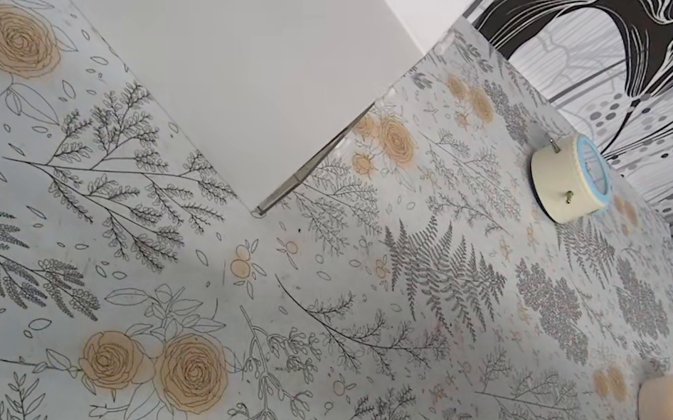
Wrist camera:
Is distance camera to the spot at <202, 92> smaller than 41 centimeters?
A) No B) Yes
B
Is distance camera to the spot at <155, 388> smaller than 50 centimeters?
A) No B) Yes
B
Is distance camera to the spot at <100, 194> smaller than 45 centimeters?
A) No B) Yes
B
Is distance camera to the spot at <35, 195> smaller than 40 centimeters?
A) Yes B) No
A
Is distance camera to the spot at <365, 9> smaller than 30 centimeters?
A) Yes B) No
A
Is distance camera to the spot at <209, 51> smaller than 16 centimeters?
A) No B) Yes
A
